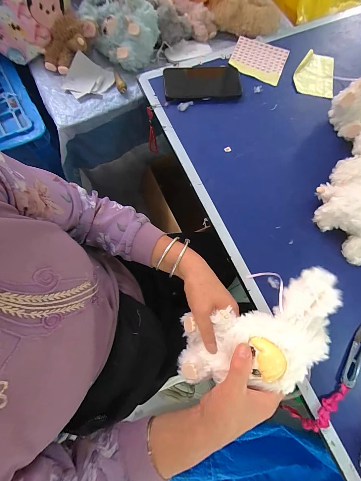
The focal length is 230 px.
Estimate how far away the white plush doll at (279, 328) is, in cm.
30.5
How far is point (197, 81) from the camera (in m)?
0.487
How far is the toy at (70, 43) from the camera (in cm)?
50.2
